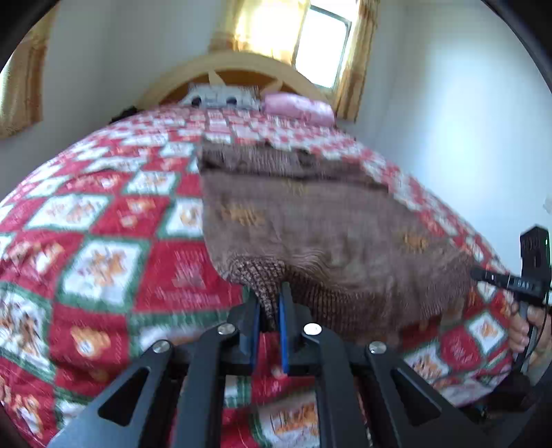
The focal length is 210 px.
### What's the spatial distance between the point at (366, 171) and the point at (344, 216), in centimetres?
44.3 cm

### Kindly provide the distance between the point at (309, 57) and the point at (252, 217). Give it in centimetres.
214.7 cm

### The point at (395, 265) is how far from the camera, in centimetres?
23.2 cm

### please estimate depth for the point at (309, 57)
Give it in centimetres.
149.3 cm

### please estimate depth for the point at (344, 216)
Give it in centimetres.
31.7 cm

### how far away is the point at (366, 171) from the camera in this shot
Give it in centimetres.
65.2 cm

